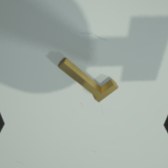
the spot at pixel (46, 18) camera range: 9 cm
distance the hex key seen at (87, 80) to the spot at pixel (115, 35): 3 cm
3D dist the spot at pixel (115, 149) to the spot at pixel (46, 18): 14 cm
depth of the spot at pixel (115, 35): 10 cm
depth to the hex key seen at (87, 80): 11 cm
